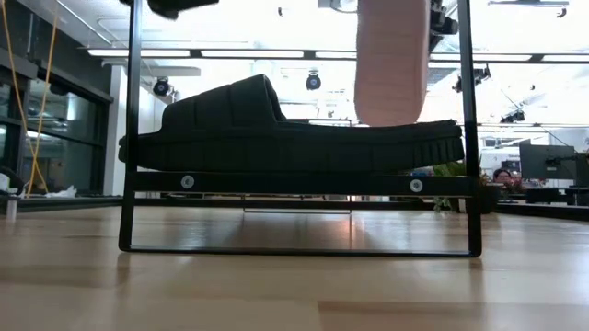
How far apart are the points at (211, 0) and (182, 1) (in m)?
0.036
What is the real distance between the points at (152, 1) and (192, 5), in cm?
5.5
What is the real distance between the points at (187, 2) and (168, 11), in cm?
2.9
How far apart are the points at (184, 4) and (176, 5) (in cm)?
1.1
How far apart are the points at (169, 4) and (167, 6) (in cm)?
0.4
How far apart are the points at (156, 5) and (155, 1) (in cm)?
2.0
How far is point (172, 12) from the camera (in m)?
0.369
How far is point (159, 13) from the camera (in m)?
0.384
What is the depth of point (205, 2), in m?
0.348
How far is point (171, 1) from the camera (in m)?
0.355
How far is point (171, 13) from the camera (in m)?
0.373
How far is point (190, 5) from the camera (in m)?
0.352
